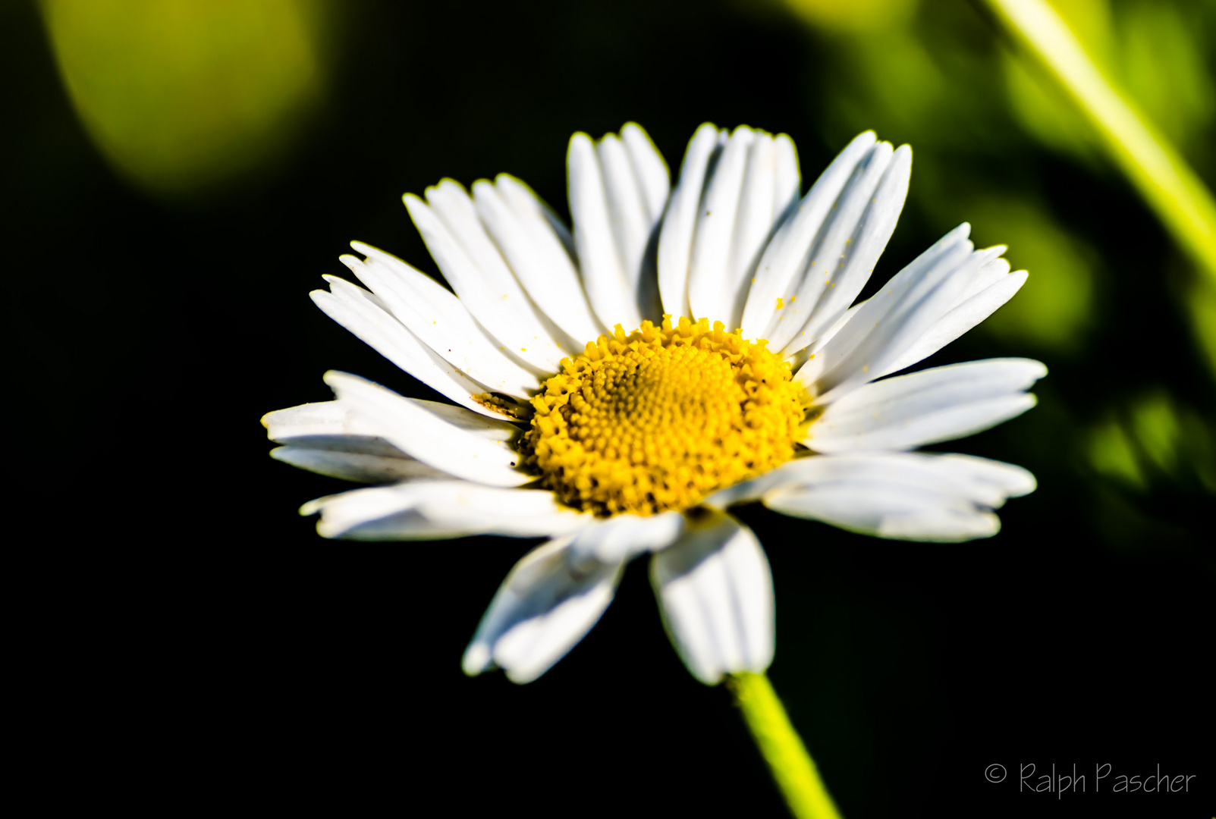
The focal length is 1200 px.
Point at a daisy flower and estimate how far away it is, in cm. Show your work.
Position in the image: (664, 385)
Edges: (269, 434), (1035, 361)
Size in pixels = √((1035 - 269)² + (434 - 361)²) = 769 px
Real size ≈ 3.7 cm
Depth = focal length × real size / size in pixels = 1200 × 3.7 / 769 = 5.8 cm
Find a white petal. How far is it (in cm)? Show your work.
Position in the image: (891, 494)
Edges: (709, 498), (1032, 488)
Size in pixels = √((1032 - 709)² + (498 - 488)²) = 323 px
Real size ≈ 1.2 cm
Depth = focal length × real size / size in pixels = 1200 × 1.2 / 323 = 4.5 cm
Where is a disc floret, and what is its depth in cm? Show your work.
Position in the image: (663, 418)
Edges: (526, 447), (802, 387)
Size in pixels = √((802 - 526)² + (447 - 387)²) = 282 px
Real size ≈ 1.4 cm
Depth = focal length × real size / size in pixels = 1200 × 1.4 / 282 = 6.0 cm
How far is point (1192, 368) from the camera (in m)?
0.075
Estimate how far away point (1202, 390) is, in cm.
7.4
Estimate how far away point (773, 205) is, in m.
0.063
